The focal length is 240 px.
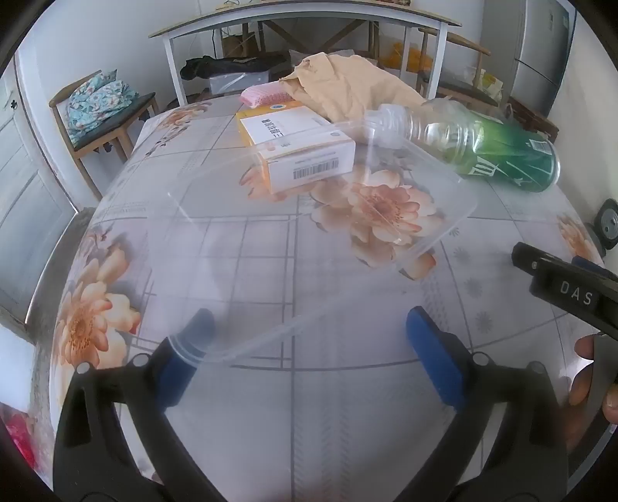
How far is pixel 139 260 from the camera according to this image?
5.33 inches

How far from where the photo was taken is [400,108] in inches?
6.29

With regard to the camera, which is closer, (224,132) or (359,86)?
(359,86)

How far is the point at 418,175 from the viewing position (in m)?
0.190

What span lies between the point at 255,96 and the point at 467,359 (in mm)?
315

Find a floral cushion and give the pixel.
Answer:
(99,107)

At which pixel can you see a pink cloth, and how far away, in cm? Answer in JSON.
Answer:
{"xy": [263, 96], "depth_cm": 24.3}

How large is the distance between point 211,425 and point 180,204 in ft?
0.519

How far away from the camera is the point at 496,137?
142mm

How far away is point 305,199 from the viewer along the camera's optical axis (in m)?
0.169

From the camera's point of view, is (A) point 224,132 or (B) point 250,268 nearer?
(B) point 250,268

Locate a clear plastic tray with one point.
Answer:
(309, 232)

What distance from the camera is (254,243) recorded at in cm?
14.5

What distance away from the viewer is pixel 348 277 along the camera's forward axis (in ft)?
0.429

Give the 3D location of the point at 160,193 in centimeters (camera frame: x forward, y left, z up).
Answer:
(17.8, 13.5, 4.6)

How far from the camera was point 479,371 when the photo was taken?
53mm

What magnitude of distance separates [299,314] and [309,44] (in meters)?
1.904

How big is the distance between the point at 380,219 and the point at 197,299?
0.127m

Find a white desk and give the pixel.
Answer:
(296, 10)

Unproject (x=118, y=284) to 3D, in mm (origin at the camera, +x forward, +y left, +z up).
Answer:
(122, 133, -27)

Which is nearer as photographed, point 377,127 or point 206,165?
point 377,127

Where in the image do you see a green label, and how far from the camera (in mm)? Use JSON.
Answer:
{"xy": [478, 147], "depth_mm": 147}
